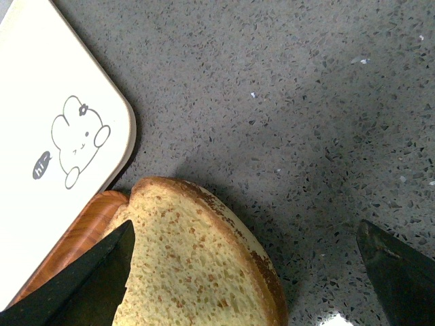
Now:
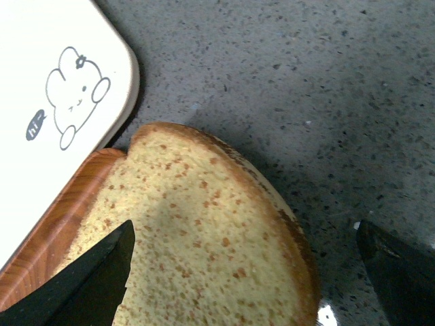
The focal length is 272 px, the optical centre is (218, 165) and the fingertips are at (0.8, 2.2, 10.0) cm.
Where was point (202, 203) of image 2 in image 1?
[191, 246]
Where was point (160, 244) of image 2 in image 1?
[157, 279]
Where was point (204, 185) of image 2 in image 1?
[193, 230]
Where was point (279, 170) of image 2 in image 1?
[256, 210]
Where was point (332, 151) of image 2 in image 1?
[298, 195]
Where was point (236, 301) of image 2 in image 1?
out of view
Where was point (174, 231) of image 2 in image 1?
[169, 268]
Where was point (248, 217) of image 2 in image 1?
[227, 258]
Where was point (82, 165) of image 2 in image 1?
[87, 205]
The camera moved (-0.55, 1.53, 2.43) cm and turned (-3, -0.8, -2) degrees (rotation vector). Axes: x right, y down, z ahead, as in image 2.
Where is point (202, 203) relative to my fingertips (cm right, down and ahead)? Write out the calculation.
Match in image 1: (191, 246)
Lens distortion: small
Corrected for the turn = (191, 246) rotated by (3, 0.8, 2) degrees = (193, 230)
Parallax in y = 230 - 203 = 27 px
Pixels from centre = 230 - 165 = 65 px
Depth = (focal length * move down - pixels from centre * move ahead) / parallax = (272 * 1.53 - 65 * 2.43) / 27 = (416.16 - 157.95) / 27 = 258.21 / 27 = 9.6 cm
Right of the camera = (x - centre x) * depth / focal length = (202 - 218) * 9.6 / 272 = -0.6 cm
Down from the camera = (y - centre y) * depth / focal length = (203 - 165) * 9.6 / 272 = 1.3 cm
Offset = (right, down, depth) - fingertips = (-0.6, 1.3, 9.6) - (0.8, 2.2, 10.0) = (-1.4, -0.9, -0.4) cm
Would closing now pinch that exact spot? yes
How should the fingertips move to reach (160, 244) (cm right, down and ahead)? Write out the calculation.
Match in image 1: (157, 279)
Lens distortion: small
Corrected for the turn = (157, 279) rotated by (3, 0.8, 2) degrees = (159, 260)
Parallax in y = 260 - 244 = 16 px
Pixels from centre = 260 - 165 = 95 px
Depth = (focal length * move down - pixels from centre * move ahead) / parallax = (272 * 1.53 - 95 * 2.43) / 16 = (416.16 - 230.85) / 16 = 185.31 / 16 = 11.6 cm
Right of the camera = (x - centre x) * depth / focal length = (160 - 218) * 11.6 / 272 = -2.5 cm
Down from the camera = (y - centre y) * depth / focal length = (244 - 165) * 11.6 / 272 = 3.4 cm
Offset = (right, down, depth) - fingertips = (-2.5, 3.4, 11.6) - (0.8, 2.2, 10.0) = (-3.3, 1.2, 1.6) cm
Would closing now pinch that exact spot? no
